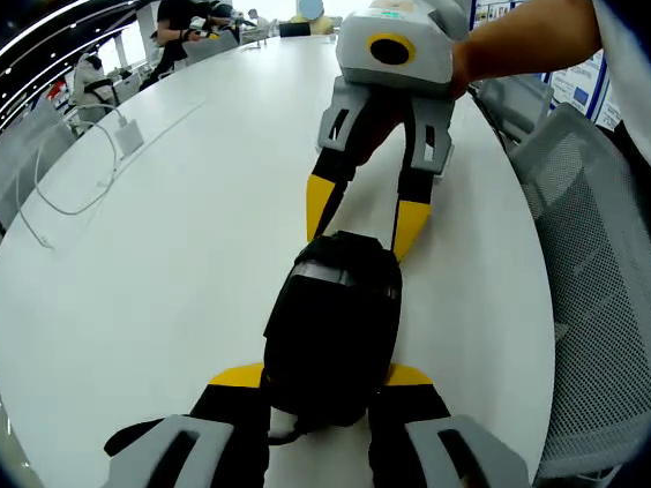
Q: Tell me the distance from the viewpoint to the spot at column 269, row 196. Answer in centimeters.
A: 23.1 cm from the camera.
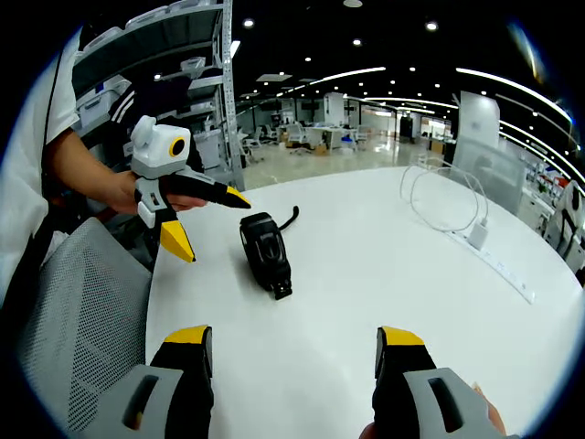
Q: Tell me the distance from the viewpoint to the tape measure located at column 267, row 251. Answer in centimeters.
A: 22.8 cm from the camera.
